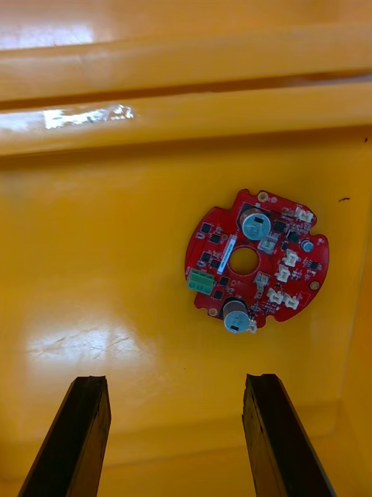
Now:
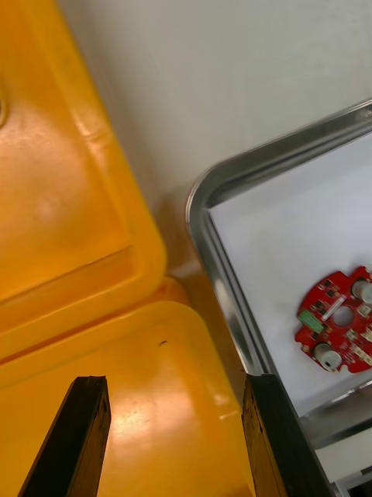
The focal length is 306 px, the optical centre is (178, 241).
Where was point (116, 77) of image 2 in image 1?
out of view
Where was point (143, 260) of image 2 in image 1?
out of view
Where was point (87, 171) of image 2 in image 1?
out of view
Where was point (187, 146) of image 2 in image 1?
out of view
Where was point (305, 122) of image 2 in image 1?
out of view
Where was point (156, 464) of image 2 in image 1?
[259, 350]
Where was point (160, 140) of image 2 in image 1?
out of view
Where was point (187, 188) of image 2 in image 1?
out of view
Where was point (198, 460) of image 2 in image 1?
[304, 359]
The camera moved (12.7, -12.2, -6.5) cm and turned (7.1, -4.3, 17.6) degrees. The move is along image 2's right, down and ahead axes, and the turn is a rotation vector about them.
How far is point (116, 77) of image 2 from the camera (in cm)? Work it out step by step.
Match in image 1: out of view, so can't triangulate
Estimated depth: about 21.3 cm
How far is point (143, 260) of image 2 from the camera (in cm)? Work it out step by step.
Match in image 1: out of view, so can't triangulate
Estimated depth: about 17.1 cm
